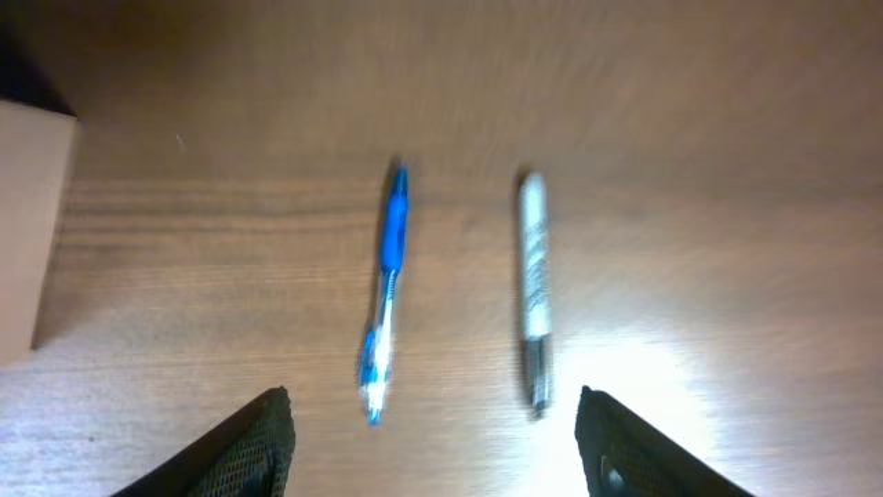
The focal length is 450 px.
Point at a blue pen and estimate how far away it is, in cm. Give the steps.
Location: (375, 372)
Opposite edges: (369, 424), (397, 169)
Size in pixels = sqrt((397 - 369)**2 + (424 - 169)**2) = 257 px
Real size ~ 14.5 cm
Depth = focal length * real size / size in pixels = 450 * 14.5 / 257 = 25.4 cm
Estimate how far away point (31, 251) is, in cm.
23.8
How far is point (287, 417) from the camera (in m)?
0.09
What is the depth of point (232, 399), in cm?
25.4
